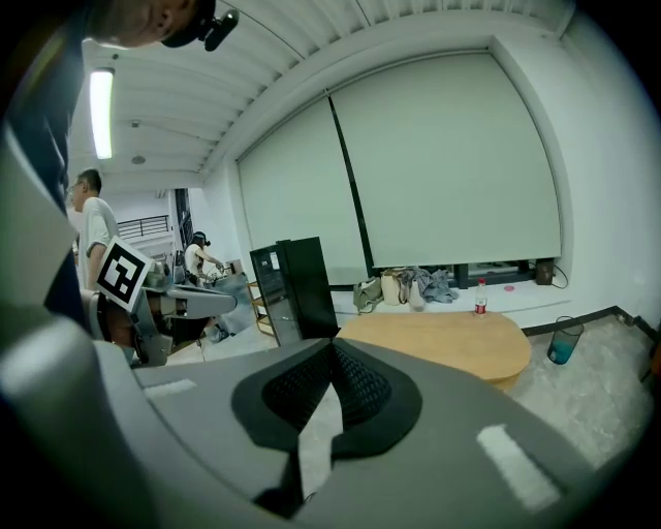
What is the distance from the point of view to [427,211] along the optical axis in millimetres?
1116

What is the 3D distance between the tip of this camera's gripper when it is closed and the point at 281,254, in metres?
0.854

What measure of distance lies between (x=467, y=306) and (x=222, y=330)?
8.850ft

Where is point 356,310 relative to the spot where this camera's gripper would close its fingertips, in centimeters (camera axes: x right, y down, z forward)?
(24.2, 39.6, 125.5)

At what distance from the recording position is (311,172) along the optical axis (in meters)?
1.509

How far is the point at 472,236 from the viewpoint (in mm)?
962

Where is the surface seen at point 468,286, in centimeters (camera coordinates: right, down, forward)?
(117.5, 22.1, 106.9)

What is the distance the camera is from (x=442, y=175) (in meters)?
0.970

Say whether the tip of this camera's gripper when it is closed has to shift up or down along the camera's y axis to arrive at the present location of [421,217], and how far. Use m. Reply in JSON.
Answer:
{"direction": "up", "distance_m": 0.410}

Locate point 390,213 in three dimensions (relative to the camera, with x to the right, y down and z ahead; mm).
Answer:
(526, -416, 1283)

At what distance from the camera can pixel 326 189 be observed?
147.7cm

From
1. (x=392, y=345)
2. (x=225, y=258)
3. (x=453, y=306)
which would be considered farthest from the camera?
(x=225, y=258)

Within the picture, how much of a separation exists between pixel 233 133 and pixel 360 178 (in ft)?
6.425

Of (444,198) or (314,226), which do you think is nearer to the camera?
(444,198)

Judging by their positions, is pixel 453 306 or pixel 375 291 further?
pixel 375 291

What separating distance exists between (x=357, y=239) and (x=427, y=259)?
64.6cm

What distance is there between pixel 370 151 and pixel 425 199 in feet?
2.129

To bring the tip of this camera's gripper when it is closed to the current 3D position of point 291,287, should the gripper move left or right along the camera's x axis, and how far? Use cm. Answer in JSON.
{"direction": "left", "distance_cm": 23.3}

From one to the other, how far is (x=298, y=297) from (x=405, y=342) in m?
0.662

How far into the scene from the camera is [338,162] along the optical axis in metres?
1.352

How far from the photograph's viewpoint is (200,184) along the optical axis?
2.456 m

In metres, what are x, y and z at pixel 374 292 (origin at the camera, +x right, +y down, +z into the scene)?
(0.375, 0.276, 1.297)

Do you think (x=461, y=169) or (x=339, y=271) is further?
(x=339, y=271)

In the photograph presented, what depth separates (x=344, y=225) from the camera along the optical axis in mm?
1481

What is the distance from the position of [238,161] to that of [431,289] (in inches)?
121.76

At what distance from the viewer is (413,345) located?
63.2 cm

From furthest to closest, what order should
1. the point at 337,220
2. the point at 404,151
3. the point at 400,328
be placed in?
the point at 337,220 → the point at 404,151 → the point at 400,328
